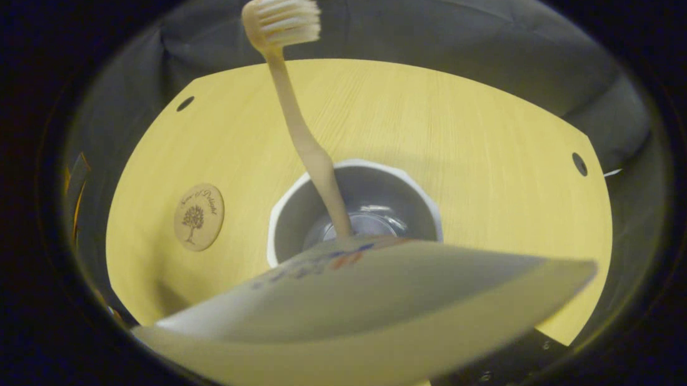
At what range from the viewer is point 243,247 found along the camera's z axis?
0.18 metres

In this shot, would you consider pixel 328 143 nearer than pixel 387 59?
Yes

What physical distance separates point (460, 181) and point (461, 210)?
36mm

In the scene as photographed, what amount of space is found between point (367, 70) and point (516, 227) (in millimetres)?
347

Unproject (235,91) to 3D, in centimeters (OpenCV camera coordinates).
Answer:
(-21.4, -22.0, 30.0)

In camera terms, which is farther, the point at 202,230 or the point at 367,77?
the point at 367,77

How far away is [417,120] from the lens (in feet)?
0.74

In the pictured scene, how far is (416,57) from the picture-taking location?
300mm

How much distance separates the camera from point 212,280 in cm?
16.5

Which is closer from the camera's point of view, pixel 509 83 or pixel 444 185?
pixel 444 185

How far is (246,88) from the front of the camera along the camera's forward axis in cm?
29.9

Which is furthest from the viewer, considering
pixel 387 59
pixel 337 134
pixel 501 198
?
pixel 387 59

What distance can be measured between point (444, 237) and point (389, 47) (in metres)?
0.41

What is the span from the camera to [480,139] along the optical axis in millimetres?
204

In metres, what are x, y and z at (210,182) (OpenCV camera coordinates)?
(-0.170, -0.015, 0.214)

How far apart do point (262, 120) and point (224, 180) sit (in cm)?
10.7

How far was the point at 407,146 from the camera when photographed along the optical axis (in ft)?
0.68

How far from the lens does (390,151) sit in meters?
0.21

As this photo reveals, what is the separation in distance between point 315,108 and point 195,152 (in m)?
0.20

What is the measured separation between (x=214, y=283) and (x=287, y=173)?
162 millimetres

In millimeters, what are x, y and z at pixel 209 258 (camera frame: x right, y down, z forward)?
(-152, 81, 175)

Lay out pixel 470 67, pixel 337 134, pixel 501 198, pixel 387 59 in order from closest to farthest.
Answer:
1. pixel 501 198
2. pixel 337 134
3. pixel 470 67
4. pixel 387 59

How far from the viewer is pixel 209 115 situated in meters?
0.28
